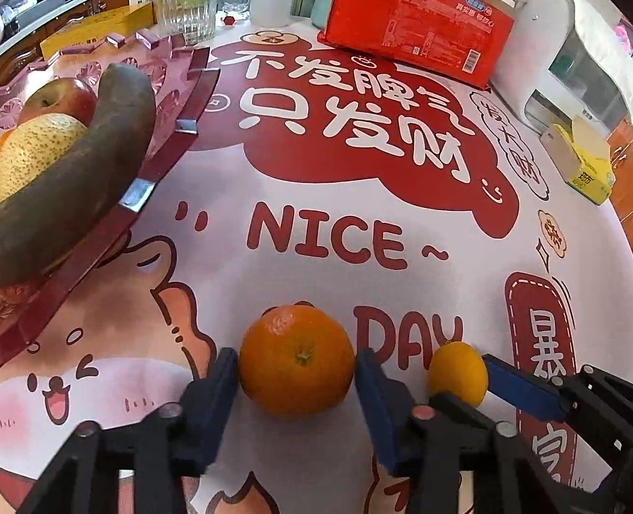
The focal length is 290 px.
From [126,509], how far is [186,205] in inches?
6.59

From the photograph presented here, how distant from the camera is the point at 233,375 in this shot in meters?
0.101

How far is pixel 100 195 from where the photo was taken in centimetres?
8.4

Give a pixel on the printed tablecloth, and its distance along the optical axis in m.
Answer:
(342,254), 0.162 m

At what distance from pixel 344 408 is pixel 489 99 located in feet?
1.634

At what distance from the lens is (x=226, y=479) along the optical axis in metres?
0.096

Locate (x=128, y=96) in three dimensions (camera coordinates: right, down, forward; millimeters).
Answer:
(-85, -78, 101)

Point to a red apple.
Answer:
(59, 97)

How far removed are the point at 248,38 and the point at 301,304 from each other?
0.358 m

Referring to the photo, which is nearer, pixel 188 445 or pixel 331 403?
pixel 188 445

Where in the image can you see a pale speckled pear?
(36, 151)

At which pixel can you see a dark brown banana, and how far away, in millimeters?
[70, 182], 74 millimeters

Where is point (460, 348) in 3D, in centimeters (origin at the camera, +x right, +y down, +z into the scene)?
(7.2, 4.3, 12.7)

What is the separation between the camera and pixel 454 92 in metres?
0.335

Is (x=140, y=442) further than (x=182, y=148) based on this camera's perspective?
No

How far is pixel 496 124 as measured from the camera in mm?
321

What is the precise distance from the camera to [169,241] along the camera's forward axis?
144 mm

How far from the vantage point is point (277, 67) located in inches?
10.24

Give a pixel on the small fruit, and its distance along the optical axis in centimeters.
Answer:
(458, 373), 11.8 centimeters

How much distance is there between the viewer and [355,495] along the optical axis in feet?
0.335

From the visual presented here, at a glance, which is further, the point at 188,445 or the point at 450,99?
the point at 450,99

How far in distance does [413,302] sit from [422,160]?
0.129 m
